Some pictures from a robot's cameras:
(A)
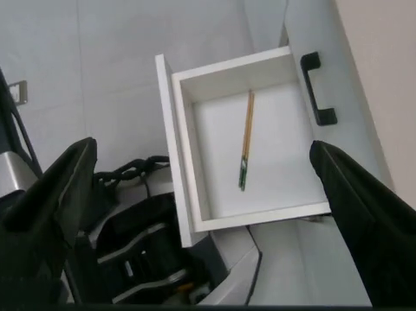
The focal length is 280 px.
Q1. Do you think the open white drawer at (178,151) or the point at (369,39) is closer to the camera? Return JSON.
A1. {"result": "point at (369,39)"}

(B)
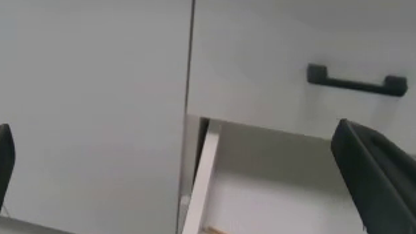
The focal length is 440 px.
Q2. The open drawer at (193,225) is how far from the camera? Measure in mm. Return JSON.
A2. {"result_mm": 541}

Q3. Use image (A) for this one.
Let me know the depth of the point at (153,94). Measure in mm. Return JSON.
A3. {"result_mm": 1167}

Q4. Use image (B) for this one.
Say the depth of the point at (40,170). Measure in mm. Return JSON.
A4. {"result_mm": 743}

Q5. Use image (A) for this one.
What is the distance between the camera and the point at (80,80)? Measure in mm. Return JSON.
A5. {"result_mm": 1258}

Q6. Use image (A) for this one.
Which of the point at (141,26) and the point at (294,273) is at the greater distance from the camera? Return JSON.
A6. {"result": "point at (141,26)"}

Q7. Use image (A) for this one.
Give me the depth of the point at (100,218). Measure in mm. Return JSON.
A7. {"result_mm": 854}

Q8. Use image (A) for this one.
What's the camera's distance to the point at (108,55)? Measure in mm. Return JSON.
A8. {"result_mm": 1244}

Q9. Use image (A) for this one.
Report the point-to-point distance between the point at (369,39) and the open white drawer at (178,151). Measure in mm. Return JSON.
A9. {"result_mm": 354}

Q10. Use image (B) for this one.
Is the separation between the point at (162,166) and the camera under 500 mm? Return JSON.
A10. {"result": false}

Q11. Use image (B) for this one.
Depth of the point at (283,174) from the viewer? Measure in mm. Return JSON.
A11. {"result_mm": 786}

